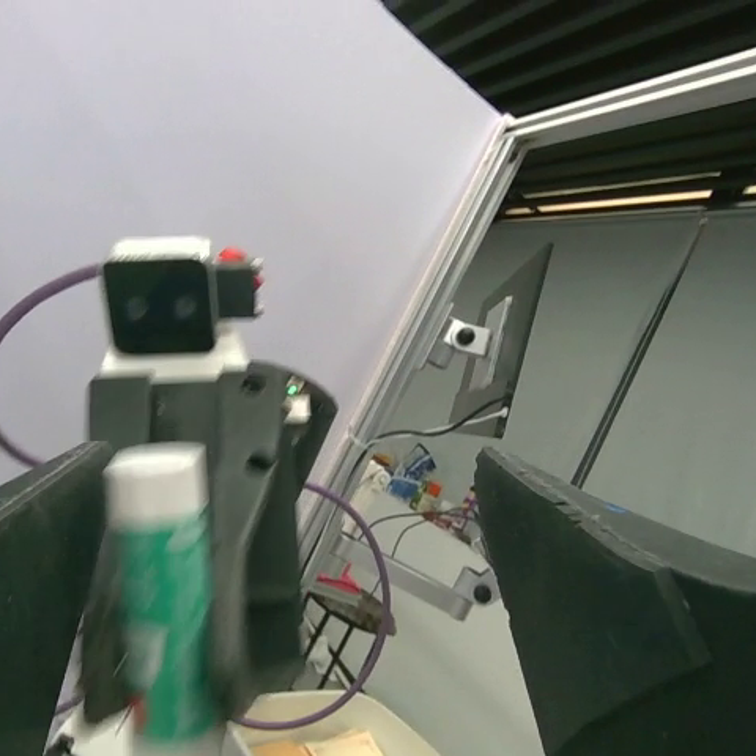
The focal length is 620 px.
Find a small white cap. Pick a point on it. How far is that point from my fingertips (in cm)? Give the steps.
Where the fingertips would meet: pixel (292, 458), depth ≈ 14.9 cm
Small white cap: pixel (155, 481), depth ≈ 12.4 cm
Forward = object depth - fingertip depth = 12.4 - 14.9 = -2.5 cm
Right of the fingertips ≈ -2.7 cm
Down from the fingertips ≈ 0.2 cm
Distance = sqrt(forward^2 + right^2 + down^2) = sqrt((-2.5)^2 + (-2.7)^2 + 0.2^2) = 3.7 cm
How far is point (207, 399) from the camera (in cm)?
22.0
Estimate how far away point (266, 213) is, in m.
0.738
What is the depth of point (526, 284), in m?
0.742
